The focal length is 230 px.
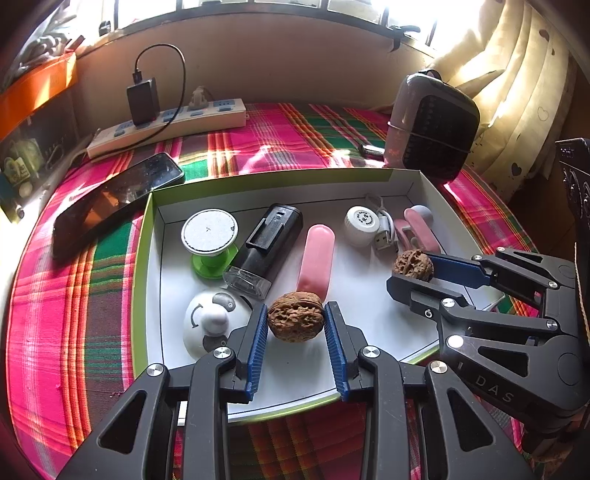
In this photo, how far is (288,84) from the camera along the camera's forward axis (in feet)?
1.21

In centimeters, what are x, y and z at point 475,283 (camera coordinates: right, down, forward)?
(11.9, 2.1, 11.6)

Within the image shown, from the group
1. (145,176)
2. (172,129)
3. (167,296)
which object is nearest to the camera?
(167,296)

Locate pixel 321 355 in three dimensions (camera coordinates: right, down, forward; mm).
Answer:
(15, 60, 121)

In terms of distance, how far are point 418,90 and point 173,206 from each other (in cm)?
25.3

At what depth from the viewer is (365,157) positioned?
0.873 ft

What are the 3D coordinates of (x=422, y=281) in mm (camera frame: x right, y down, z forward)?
(82, 19, 130)

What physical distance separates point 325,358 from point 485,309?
142 mm

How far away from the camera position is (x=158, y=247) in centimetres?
14.0

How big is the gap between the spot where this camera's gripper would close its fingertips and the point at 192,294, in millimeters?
65

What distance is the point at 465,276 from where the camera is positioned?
0.12 meters

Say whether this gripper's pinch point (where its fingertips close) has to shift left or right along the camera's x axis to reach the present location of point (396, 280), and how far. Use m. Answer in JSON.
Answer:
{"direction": "right", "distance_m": 0.063}

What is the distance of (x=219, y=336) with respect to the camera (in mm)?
101

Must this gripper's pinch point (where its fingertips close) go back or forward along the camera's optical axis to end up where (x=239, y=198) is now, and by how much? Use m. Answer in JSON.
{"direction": "forward", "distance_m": 0.035}

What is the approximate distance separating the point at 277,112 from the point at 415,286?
1.139ft

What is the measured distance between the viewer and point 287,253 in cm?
14.6

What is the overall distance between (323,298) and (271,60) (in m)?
0.44

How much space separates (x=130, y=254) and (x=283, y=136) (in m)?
0.23

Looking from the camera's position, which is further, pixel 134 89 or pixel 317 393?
pixel 134 89

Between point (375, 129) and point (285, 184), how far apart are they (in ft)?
0.93

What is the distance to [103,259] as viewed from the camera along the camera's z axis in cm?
13.6

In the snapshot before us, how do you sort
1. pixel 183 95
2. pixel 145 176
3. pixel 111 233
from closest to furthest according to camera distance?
pixel 111 233
pixel 145 176
pixel 183 95

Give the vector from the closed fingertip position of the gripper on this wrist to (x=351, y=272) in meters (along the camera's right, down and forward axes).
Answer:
(0.040, -0.020, 0.026)

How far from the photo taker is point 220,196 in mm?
159

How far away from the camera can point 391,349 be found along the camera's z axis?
126mm

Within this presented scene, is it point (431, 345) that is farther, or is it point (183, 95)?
point (183, 95)
